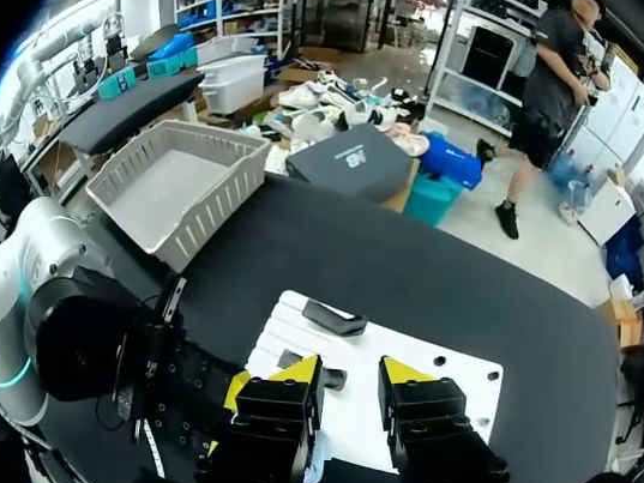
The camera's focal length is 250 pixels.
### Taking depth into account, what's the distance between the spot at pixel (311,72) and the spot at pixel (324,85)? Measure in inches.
59.5 inches

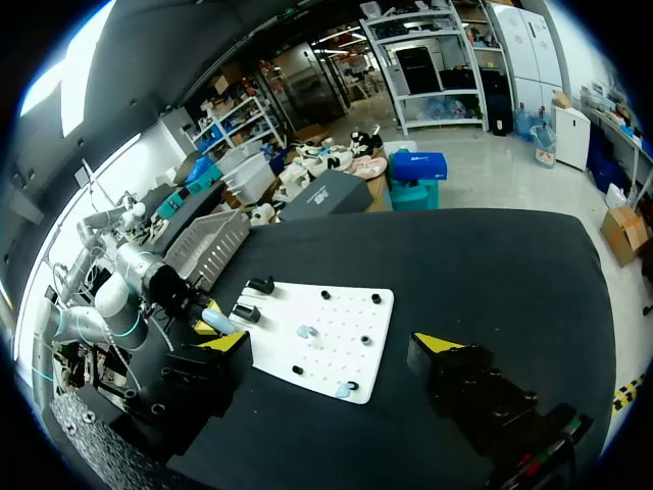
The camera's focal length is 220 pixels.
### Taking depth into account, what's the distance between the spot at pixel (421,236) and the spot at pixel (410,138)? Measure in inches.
106.4 inches

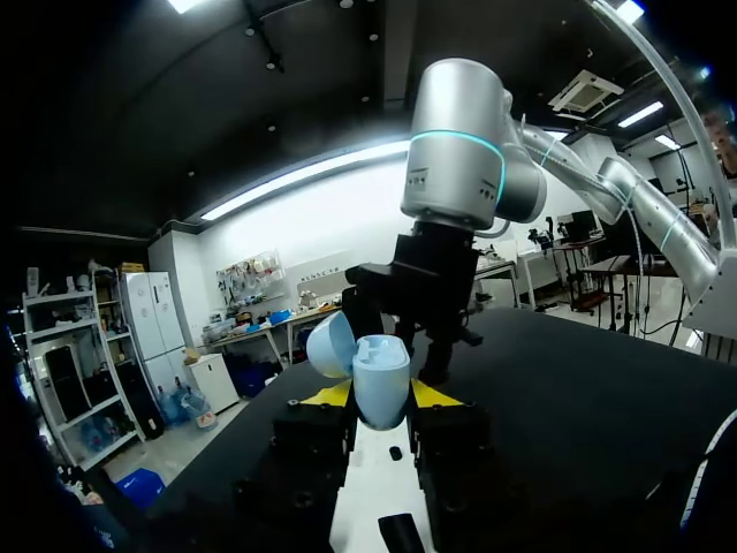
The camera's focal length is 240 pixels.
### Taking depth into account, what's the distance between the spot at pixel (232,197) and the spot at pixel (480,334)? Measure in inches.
129.9 inches

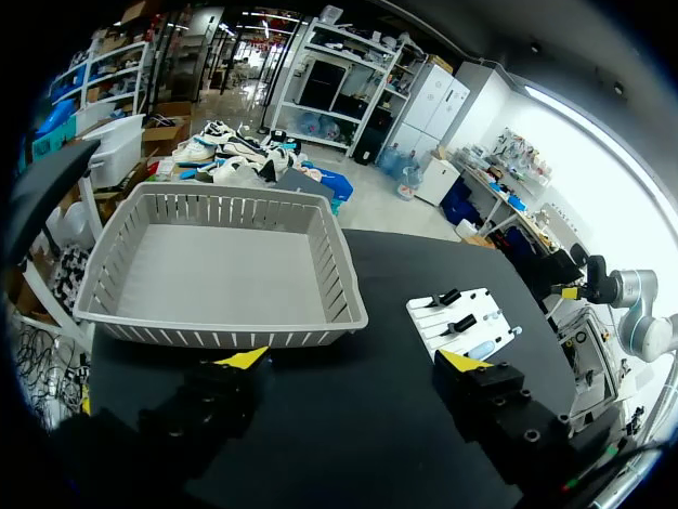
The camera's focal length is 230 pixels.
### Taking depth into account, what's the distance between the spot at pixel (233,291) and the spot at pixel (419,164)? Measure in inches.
119.9 inches

